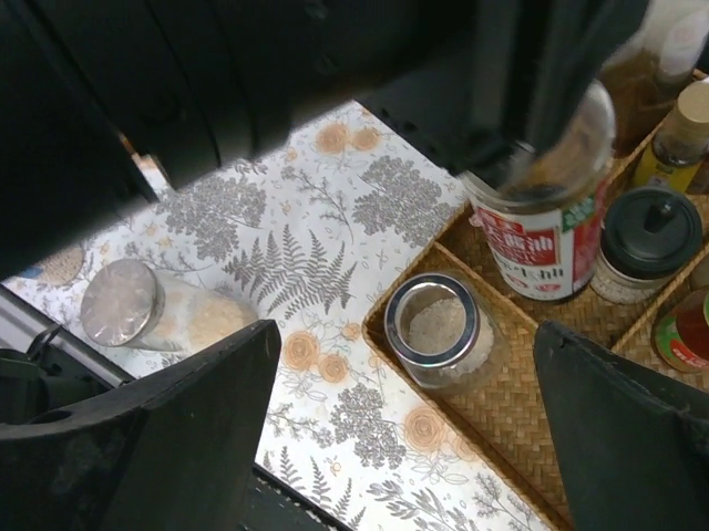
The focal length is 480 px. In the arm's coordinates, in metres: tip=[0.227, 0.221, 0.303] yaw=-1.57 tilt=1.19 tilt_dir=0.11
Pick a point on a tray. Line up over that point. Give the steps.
Tray: pixel (494, 415)
Going straight down, the gripper lands at: (493, 387)
Gap right in the image ~ 0.000 m
Gap up in the image ~ -0.023 m
Image right, in the arm's axes = (cos(yaw), sin(yaw)) = (cos(-1.57), sin(-1.57)) = (0.001, -1.000)
Image up, in the arm's axes = (-sin(yaw), cos(yaw)) = (1.000, 0.001)
Move = gap right * image right + gap up * image up = 0.000 * (0.001, -1.000) + (-0.023) * (1.000, 0.001) = (-0.023, 0.000) m
Target = tip + move = (0.227, 0.221) + (-0.023, 0.000) = (0.204, 0.221) m
Distance to move = sqrt((-0.023)**2 + 0.000**2) = 0.023 m
Lined up to begin with (within 0.02 m)? 0.023 >= 0.02, so no
